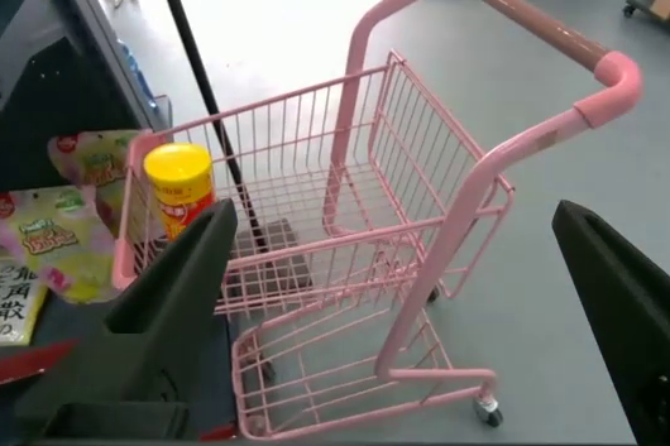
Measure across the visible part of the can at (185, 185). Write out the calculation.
Physical size ≈ 6.3 cm
Opposite edges: (154, 197), (211, 177)
Apparent size = √((211 − 154)² + (197 − 177)²) = 60 px
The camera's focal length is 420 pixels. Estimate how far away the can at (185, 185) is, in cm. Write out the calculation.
Depth = focal length × physical size / apparent size = 420 × 6.3 / 60 = 44.1 cm
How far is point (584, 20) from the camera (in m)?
2.518
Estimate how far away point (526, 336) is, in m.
1.212
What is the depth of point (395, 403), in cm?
106.8
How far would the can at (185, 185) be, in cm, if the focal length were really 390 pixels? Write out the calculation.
Depth = focal length × physical size / apparent size = 390 × 6.3 / 60 = 41.0 cm
